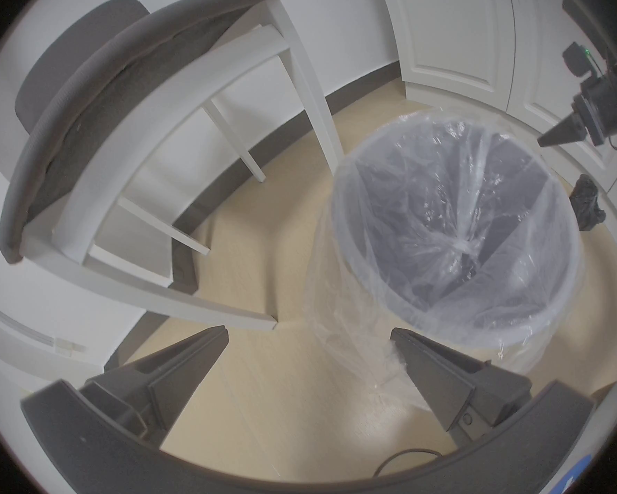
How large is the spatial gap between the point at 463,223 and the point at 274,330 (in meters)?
0.39

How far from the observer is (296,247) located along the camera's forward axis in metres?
0.45

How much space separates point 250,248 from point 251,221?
100mm

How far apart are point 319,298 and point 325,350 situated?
10.4 centimetres

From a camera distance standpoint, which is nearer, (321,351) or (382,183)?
(382,183)

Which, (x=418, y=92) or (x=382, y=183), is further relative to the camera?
(x=418, y=92)

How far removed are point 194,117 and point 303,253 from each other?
542mm

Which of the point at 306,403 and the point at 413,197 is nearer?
the point at 413,197

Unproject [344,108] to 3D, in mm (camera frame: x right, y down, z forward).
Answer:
(165, -618, 666)

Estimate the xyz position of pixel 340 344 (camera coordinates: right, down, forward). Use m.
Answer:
(0.059, 0.176, 0.300)

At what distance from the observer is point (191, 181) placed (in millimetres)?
551

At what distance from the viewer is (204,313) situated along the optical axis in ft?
0.72

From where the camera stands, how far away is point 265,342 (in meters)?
0.37

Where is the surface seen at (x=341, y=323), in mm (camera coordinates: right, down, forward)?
(61, 142, 319)

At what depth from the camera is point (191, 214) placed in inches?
24.58

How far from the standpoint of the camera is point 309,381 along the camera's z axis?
0.29 metres

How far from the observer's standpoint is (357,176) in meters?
0.16

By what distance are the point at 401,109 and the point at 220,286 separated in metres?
0.90

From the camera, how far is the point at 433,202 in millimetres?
187

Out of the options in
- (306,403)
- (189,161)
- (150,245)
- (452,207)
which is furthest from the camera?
(189,161)

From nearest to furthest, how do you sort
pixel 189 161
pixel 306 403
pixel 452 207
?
pixel 452 207 < pixel 306 403 < pixel 189 161

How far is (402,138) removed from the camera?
164 millimetres

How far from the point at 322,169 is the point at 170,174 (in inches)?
20.54
